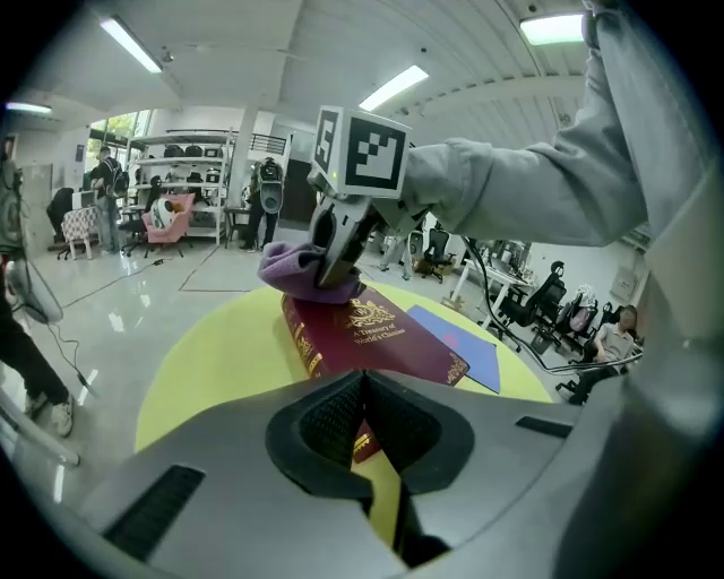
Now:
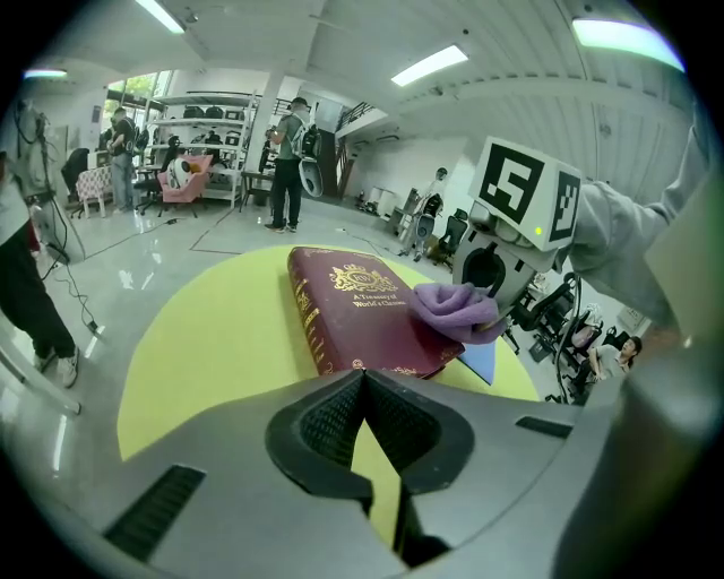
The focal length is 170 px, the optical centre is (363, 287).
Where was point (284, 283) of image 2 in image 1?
[280, 324]
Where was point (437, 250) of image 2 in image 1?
[423, 263]
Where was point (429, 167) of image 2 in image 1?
hidden
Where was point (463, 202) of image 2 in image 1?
hidden
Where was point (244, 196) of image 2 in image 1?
[229, 232]
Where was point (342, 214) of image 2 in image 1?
hidden
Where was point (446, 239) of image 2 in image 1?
[430, 251]
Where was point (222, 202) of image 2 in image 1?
[207, 240]
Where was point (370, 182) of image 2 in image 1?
hidden
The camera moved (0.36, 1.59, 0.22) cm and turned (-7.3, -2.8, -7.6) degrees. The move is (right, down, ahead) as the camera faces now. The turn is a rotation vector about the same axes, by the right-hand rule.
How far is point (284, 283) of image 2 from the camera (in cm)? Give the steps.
Match in image 1: (280, 324)
Lens distortion: small
Without the rotation = (280, 324) rotated by (7.3, 2.8, 7.6) degrees = (289, 291)
Parallax in y = 291 - 283 = 8 px, too small to triangulate
Depth ~ 24.1 cm
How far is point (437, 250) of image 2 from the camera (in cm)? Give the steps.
Match in image 1: (423, 263)
Lens distortion: small
Without the rotation = (423, 263) rotated by (7.3, 2.8, 7.6) degrees = (438, 249)
Parallax in x = 438 - 437 = 1 px, too small to triangulate
Depth ~ 392.3 cm
